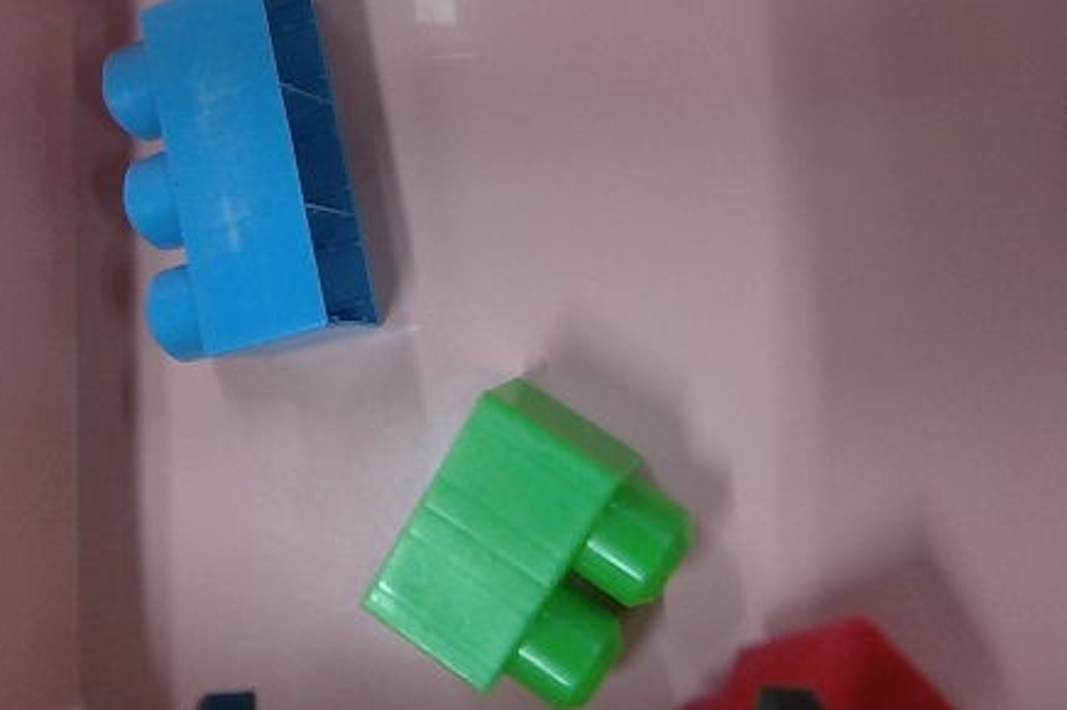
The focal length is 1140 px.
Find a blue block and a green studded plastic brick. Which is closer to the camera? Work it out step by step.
Blue block: at (248, 184), depth ~ 29.0 cm
Green studded plastic brick: at (537, 515), depth ~ 26.3 cm
Compare the depths: 26.3 < 29.0
Answer: green studded plastic brick
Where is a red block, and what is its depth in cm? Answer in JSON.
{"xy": [872, 691], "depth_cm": 23.3}
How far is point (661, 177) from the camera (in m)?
0.284
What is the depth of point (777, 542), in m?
0.277
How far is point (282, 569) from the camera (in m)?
0.327
